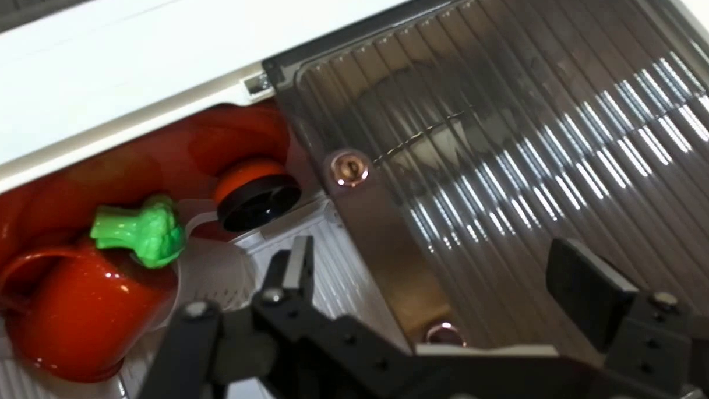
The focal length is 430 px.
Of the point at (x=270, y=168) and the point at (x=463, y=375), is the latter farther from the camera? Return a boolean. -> False
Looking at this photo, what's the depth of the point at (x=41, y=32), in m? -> ~0.192 metres
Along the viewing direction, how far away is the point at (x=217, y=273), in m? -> ~0.409 metres
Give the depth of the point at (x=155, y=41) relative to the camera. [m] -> ~0.193 metres
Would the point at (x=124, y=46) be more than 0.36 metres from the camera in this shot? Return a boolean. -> False
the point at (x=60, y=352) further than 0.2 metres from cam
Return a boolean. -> True
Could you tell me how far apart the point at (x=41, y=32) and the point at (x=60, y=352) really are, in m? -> ~0.231 metres
